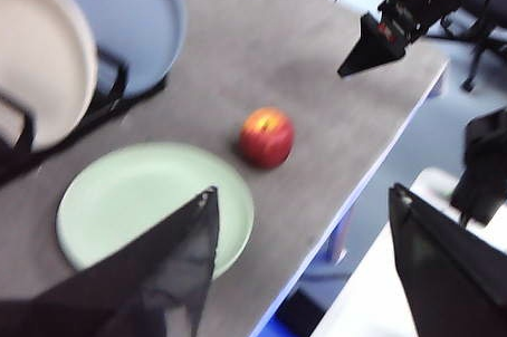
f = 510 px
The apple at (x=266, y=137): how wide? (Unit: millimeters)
Something like 72 mm.

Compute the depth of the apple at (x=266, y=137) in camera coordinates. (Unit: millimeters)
Approximately 645 mm.

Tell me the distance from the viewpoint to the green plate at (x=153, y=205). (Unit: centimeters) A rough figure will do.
Estimated at 58 cm.

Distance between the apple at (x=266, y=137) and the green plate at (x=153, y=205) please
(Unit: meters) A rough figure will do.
Looks like 0.16 m.

